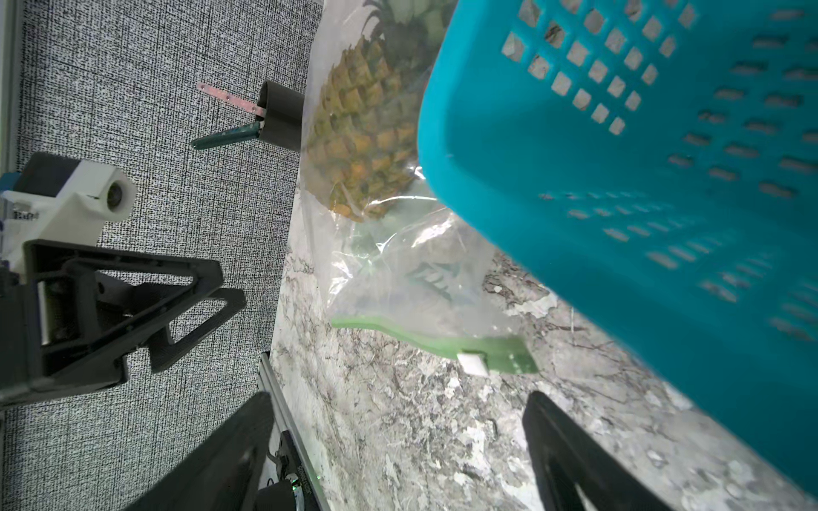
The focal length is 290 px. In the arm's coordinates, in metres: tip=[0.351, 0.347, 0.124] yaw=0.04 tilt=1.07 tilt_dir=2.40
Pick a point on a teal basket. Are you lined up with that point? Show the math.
Teal basket: pixel (617, 137)
Where the gripper would land if lowered straight down: (558, 371)
Gap right in the image ≈ 0.050 m
Gap up in the image ≈ 0.102 m
Image right, in the arm's axes = (cos(yaw), sin(yaw)) = (cos(0.04), sin(0.04)) = (0.999, 0.040)
Image up, in the arm's axes = (-sin(yaw), cos(yaw)) = (-0.040, 0.999)
Move = gap right × image right + gap up × image up = 0.050 × (0.999, 0.040) + 0.102 × (-0.040, 0.999) = (0.046, 0.104) m
New position = tip + move = (0.351, 0.347) + (0.046, 0.104) = (0.397, 0.451) m
Length of the move = √(0.046² + 0.104²) = 0.114 m
Lined up (within 0.02 m)? 0.114 ≥ 0.02, so no
